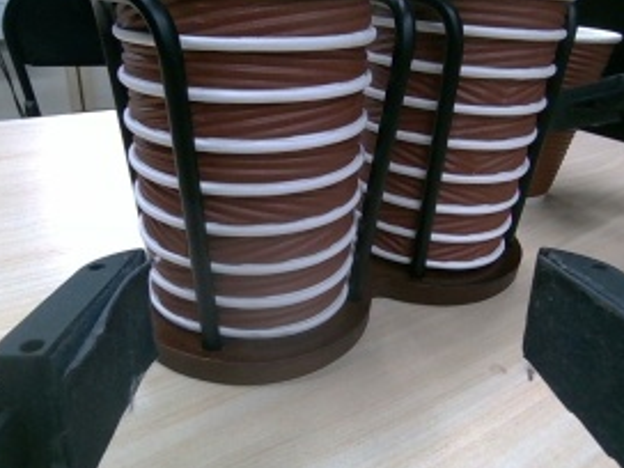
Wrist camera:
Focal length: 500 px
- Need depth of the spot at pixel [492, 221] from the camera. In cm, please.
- 22.9 cm
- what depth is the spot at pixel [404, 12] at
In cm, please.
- 16.7 cm
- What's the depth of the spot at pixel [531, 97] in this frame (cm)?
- 20.9 cm
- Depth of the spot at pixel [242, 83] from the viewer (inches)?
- 5.5 in
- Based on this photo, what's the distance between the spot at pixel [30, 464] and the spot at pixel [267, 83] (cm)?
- 10.9 cm
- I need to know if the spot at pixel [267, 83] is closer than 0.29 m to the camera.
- Yep
